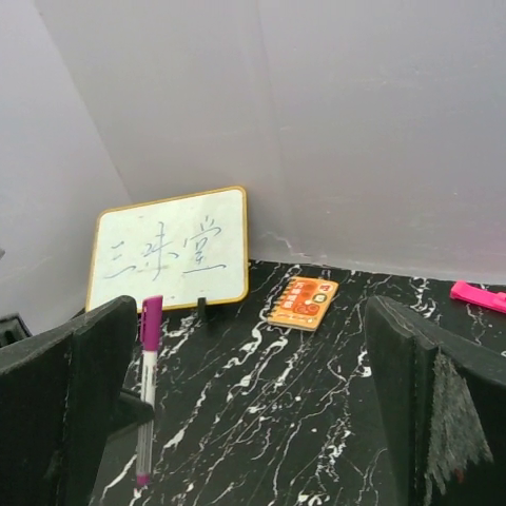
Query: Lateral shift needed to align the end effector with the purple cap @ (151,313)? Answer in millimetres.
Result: Left by 81 millimeters.
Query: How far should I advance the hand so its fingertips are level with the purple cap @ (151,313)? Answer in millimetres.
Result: About 83 millimeters.
